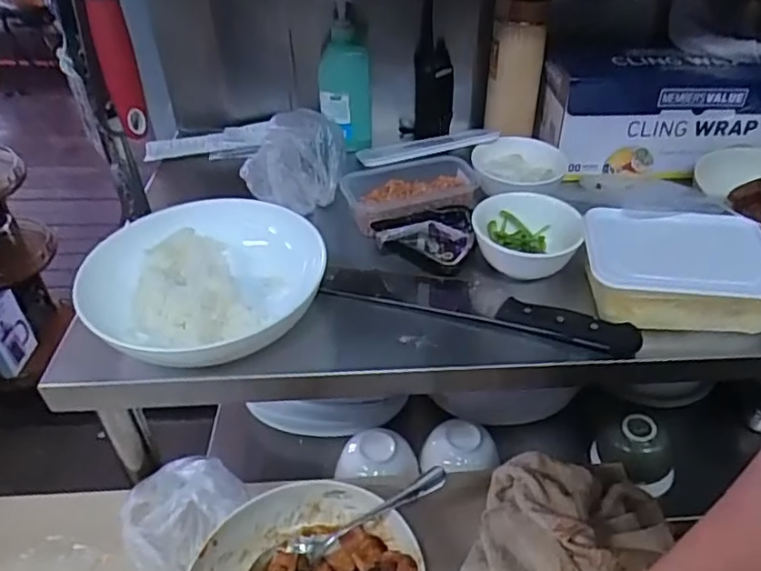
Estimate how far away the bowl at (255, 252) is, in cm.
57.9
